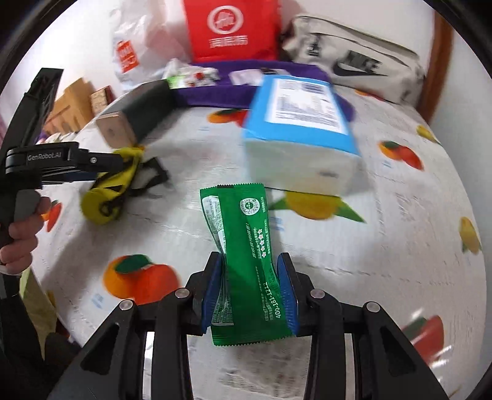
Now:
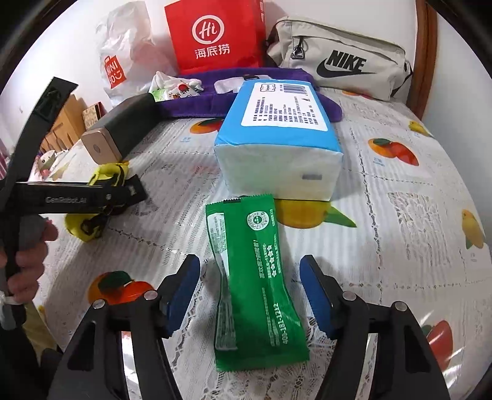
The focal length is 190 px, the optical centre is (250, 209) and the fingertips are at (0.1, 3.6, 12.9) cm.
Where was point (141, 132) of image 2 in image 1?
[156, 118]
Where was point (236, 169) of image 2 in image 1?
[260, 162]
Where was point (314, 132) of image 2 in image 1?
[334, 134]
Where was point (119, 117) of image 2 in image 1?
[137, 102]
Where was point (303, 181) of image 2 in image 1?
[320, 178]
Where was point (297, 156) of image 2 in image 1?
[318, 155]
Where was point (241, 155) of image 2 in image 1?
[266, 150]
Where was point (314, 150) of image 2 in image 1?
[334, 151]
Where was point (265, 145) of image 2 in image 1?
[289, 142]
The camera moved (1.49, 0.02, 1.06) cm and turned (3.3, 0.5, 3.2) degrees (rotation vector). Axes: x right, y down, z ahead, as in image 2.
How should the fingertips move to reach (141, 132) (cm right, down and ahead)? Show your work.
Match in image 1: (156, 118)
Lens distortion: too large to triangulate
Estimated depth ≈ 25.1 cm
Right of the camera ≈ -17.5 cm
Down from the camera ≈ -12.3 cm
From the fingertips = (right, down, depth) − fingertips = (-17.5, -12.3, 25.1) − (0.1, 3.6, 12.9) = (-17.6, -15.9, 12.2) cm
Between the fingers? no
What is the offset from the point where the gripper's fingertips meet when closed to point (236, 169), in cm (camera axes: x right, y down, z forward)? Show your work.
Match in image 1: (260, 162)
Lens distortion: small
With the camera's turn undone = (260, 162) rotated by (-3.3, -0.5, -3.2) degrees = (256, 173)
Parallax in x = 256 − 236 = 20 px
Pixels from centre = 256 − 250 = 6 px
Depth = (focal length × move right − pixels from centre × move ahead) ÷ parallax = (190 × 1.49 − 6 × 1.06) ÷ 20 = (283.1 − 6.36) ÷ 20 = 276.74 ÷ 20 = 13.8 cm
Right of the camera = (x − centre x) × depth ÷ focal length = (236 − 250) × 13.8 ÷ 190 = -1.0 cm
Down from the camera = (y − centre y) × depth ÷ focal length = (169 − 209) × 13.8 ÷ 190 = -2.9 cm
From the fingertips = (right, down, depth) − fingertips = (-1.0, -2.9, 13.8) − (0.1, 3.6, 12.9) = (-1.1, -6.5, 0.9) cm
Between the fingers? no
